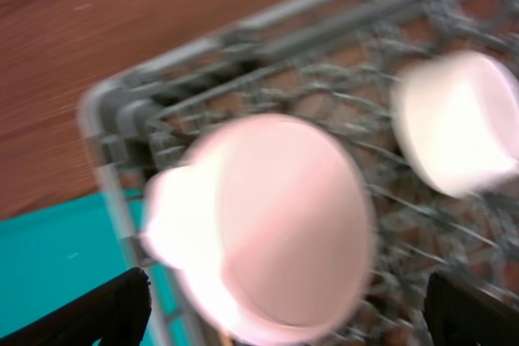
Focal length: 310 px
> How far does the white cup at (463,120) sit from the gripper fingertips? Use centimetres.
~18.0 cm
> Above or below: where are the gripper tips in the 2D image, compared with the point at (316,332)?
above
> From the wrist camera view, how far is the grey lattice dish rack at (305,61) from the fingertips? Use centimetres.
~28.3 cm
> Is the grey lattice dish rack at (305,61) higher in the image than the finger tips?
yes
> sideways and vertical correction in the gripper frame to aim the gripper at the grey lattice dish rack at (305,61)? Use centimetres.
right by 1.8 cm; up by 3.9 cm
